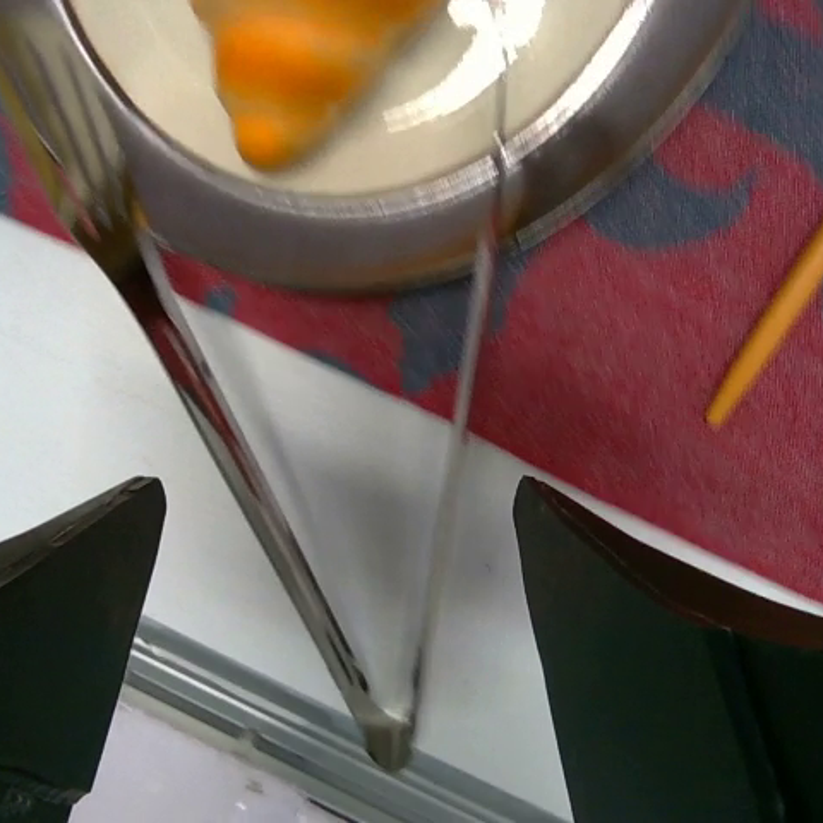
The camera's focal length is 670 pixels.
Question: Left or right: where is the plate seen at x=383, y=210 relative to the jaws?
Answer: right

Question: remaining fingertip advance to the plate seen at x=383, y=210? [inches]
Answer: roughly 3.5 in

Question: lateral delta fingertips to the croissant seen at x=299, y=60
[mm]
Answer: left 11 mm

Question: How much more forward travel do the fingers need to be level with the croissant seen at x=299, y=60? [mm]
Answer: roughly 93 mm

